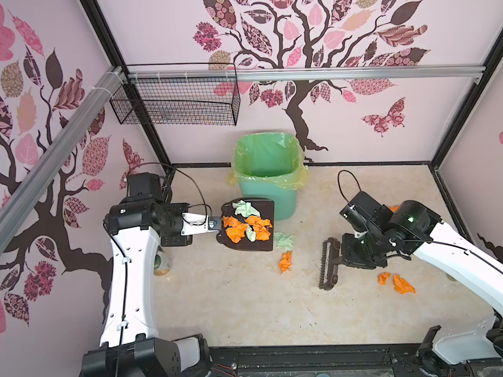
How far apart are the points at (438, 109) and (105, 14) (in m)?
1.161
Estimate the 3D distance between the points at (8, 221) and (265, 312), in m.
0.635
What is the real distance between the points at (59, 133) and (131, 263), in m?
0.467
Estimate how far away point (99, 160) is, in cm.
83.4
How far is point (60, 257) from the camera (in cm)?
69.3
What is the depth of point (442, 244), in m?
0.449
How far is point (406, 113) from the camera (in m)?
1.120
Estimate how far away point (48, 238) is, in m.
0.661
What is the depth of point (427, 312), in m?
0.848
